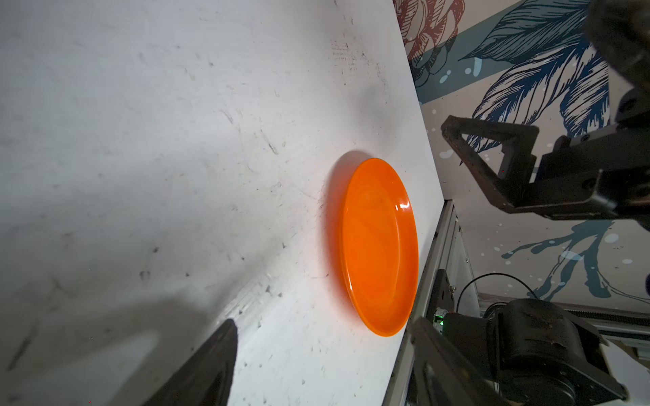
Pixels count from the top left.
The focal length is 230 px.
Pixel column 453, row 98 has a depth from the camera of 45.5 cm.
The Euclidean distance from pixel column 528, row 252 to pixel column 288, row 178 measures 59.7 cm.
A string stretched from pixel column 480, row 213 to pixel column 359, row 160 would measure 43.7 cm.
